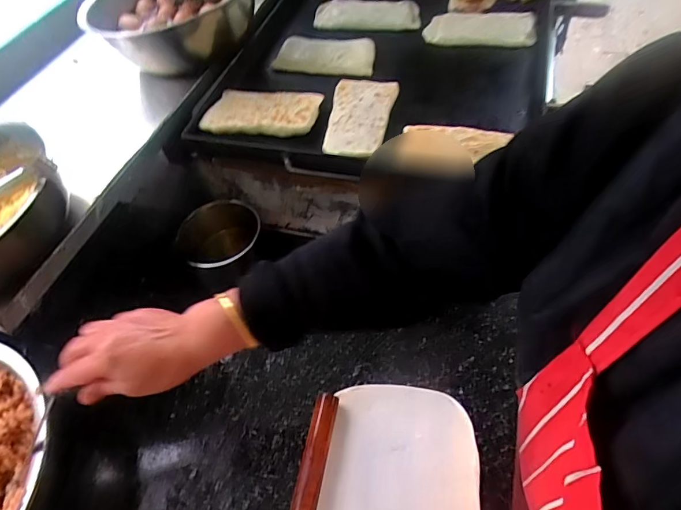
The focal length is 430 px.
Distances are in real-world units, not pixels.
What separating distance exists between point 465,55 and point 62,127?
0.836 m

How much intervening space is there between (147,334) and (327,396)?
0.254m

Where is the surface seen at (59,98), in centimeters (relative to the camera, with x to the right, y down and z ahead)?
(-56.1, -31.3, 85.4)

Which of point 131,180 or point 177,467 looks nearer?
point 177,467

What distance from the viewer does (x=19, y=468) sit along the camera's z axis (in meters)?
0.487

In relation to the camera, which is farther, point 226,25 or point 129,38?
point 226,25

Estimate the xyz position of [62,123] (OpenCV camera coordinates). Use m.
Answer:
(-0.596, -0.281, 0.915)

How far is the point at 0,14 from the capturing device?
4.215 feet

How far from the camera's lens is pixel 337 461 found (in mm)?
533

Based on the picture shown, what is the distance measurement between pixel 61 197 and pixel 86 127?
1.753 ft

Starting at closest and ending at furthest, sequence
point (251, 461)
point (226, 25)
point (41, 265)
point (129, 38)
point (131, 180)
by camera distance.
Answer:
point (41, 265) < point (251, 461) < point (129, 38) < point (226, 25) < point (131, 180)

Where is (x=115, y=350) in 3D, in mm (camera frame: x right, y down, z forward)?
(-197, 84, 375)

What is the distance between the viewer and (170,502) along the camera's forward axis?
20.79 inches

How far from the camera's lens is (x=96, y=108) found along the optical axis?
89.2cm

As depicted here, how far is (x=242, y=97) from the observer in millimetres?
676

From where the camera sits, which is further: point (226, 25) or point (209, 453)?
point (226, 25)

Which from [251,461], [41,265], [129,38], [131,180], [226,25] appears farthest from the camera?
[131,180]

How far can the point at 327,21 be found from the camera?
2.832 ft

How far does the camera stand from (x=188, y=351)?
0.383 metres

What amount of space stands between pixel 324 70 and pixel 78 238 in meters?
0.475

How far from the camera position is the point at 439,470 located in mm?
523

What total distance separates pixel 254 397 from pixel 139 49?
54.2 centimetres

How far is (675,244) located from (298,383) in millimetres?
505
